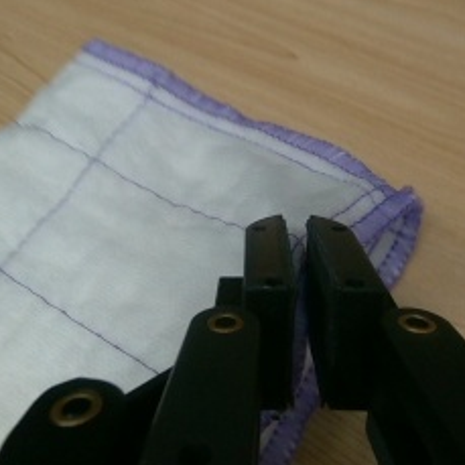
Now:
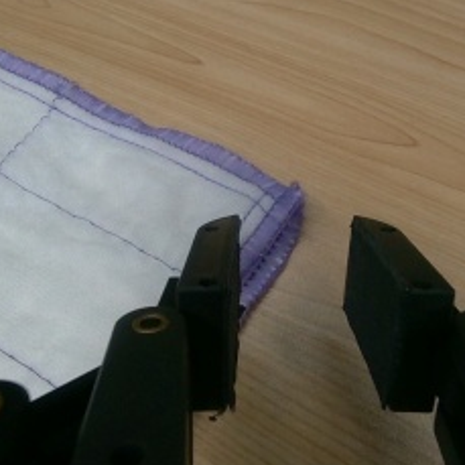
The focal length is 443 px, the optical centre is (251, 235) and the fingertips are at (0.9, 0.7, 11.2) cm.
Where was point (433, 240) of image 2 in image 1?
out of view
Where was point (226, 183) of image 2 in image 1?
[334, 175]
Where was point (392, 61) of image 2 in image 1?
out of view
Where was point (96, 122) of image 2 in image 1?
[193, 112]
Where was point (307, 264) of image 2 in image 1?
[424, 279]
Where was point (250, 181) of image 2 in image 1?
[360, 177]
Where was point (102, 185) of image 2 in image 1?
[202, 175]
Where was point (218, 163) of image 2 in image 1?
[325, 157]
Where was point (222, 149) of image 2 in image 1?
[329, 145]
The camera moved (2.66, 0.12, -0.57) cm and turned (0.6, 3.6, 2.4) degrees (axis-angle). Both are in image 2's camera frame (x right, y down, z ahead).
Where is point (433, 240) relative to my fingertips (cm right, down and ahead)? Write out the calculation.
Match in image 1: out of view, so can't triangulate
Depth: about 14.6 cm
Right of the camera = (x - centre x) * depth / focal length = (433 - 251) * 14.6 / 443 = 6.0 cm
Down from the camera = (y - centre y) * depth / focal length = (240 - 235) * 14.6 / 443 = 0.2 cm
From the fingertips = (right, down, depth) - fingertips = (6.0, 0.2, 14.6) - (0.9, 0.7, 11.2) = (5.1, -0.5, 3.4) cm
Between the fingers? no
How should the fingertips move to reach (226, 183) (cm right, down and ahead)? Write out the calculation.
Match in image 1: (334, 175)
Lens distortion: small
Without the rotation = (334, 175) rotated by (-0.6, -3.6, -2.4) degrees = (303, 177)
Disparity in x = 303 - 226 = 77 px
Pixels from centre = 303 - 251 = 52 px
Depth = (focal length * move right - pixels from centre * move ahead) / disparity = (443 * 2.66 - 52 * (-0.57)) / 77 = (1178.38 - (-29.64)) / 77 = 1208.02 / 77 = 15.7 cm
Right of the camera = (x - centre x) * depth / focal length = (226 - 251) * 15.7 / 443 = -0.9 cm
Down from the camera = (y - centre y) * depth / focal length = (183 - 235) * 15.7 / 443 = -1.8 cm
From the fingertips = (right, down, depth) - fingertips = (-0.9, -1.8, 15.7) - (0.9, 0.7, 11.2) = (-1.8, -2.5, 4.5) cm
Between the fingers? no
